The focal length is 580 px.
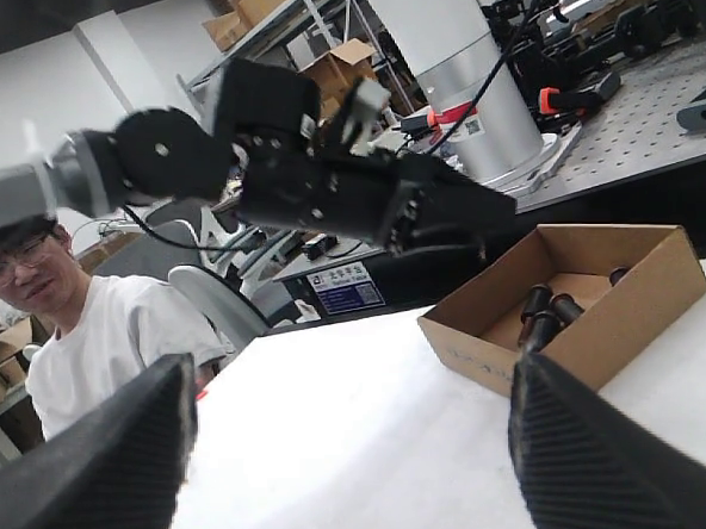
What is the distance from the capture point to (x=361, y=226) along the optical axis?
385 millimetres

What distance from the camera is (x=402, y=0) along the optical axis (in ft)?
1.893

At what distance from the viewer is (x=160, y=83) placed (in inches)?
172.84

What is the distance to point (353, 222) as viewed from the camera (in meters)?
0.382

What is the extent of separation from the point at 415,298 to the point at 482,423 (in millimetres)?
319

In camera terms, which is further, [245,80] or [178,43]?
[178,43]

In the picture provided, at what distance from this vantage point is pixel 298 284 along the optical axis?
2.811 ft

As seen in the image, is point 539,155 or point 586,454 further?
point 539,155

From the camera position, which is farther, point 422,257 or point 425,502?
point 422,257

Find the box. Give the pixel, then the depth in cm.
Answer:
(606, 329), 37.3 cm

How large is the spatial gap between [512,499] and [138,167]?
288 mm

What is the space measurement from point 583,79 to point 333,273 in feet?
1.549

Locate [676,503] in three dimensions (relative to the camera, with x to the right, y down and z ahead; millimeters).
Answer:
(39, 29, 72)

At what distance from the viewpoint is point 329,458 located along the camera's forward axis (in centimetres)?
47.3

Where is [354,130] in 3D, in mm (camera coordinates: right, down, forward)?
(1, -88, 378)

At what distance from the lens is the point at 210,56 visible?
4.718 metres

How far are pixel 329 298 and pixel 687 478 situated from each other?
755mm

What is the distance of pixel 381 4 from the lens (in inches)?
23.14
